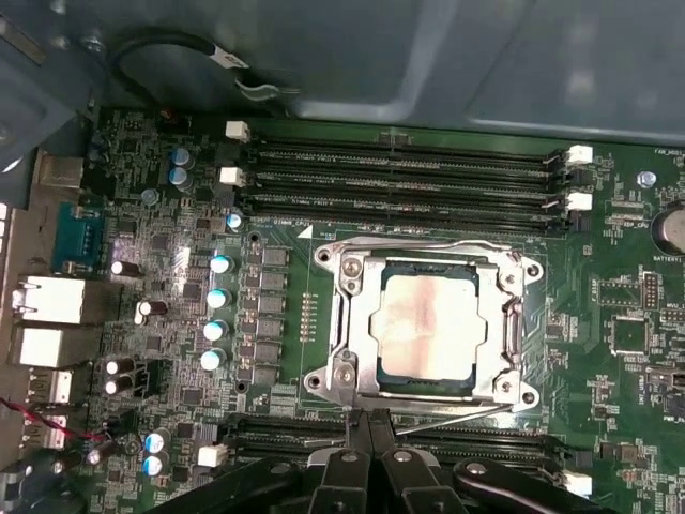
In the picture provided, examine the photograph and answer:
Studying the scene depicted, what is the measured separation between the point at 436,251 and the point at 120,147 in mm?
153

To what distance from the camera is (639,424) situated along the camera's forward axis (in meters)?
0.185

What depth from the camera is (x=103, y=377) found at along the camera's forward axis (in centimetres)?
18.5

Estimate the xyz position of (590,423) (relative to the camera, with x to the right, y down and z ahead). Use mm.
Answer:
(110, 71, 185)

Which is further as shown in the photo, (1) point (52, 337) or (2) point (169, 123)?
(2) point (169, 123)

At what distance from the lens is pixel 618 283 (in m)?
0.191

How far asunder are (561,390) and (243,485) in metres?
0.149

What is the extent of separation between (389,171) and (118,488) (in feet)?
0.598

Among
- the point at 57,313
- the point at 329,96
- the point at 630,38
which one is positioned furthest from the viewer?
the point at 329,96

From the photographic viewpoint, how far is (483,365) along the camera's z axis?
179 millimetres

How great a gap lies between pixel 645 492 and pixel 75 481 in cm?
24.7

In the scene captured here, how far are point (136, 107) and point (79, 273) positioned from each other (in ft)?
0.263

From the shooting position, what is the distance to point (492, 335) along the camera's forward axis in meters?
0.181

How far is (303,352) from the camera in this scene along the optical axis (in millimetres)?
187

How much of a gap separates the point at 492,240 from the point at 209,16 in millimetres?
142

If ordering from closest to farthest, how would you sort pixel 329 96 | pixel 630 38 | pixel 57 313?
pixel 630 38 → pixel 57 313 → pixel 329 96

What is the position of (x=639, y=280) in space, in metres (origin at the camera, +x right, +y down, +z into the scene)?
(0.136, 0.008, 0.191)

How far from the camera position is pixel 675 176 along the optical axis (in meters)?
0.195

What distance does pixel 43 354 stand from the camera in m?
0.160

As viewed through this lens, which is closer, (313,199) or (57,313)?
(57,313)

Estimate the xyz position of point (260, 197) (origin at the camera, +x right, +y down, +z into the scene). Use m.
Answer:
(-0.036, -0.029, 0.191)

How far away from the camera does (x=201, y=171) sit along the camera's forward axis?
195mm

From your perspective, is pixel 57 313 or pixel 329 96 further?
pixel 329 96
